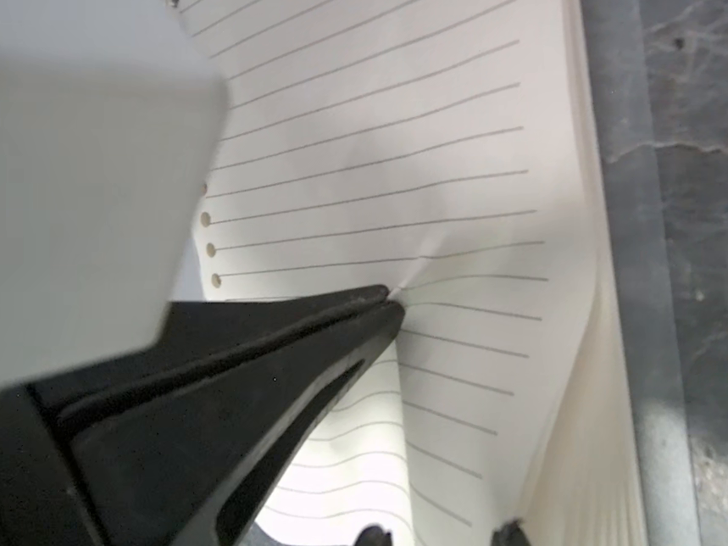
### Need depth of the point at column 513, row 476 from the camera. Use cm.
13.3 cm

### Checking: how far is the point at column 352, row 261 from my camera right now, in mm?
157 mm

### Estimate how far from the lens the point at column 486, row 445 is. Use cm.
13.7 cm

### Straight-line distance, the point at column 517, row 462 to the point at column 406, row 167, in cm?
7.0 cm

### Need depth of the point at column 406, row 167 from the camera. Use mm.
138 mm

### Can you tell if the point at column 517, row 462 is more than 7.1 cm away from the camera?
Yes

